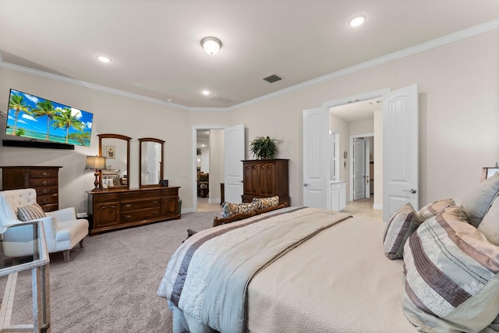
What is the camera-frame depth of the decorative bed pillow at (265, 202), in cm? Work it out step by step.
Edges: (251, 205), (279, 202)
Actual span parallel to the image plane ≈ 31.6 cm
Span in the image = √((279 - 251)² + (205 - 202)²) = 28 px
Focal length ≈ 210 px
Distance = focal length × actual span / span in the image = 210 × 31.6 / 28 = 237.0 cm
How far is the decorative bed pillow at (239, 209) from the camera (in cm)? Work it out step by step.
Edges: (222, 210), (254, 210)
Actual span parallel to the image plane ≈ 31.3 cm
Span in the image = 254 - 222 = 32 px
Distance = focal length × actual span / span in the image = 210 × 31.3 / 32 = 205.4 cm
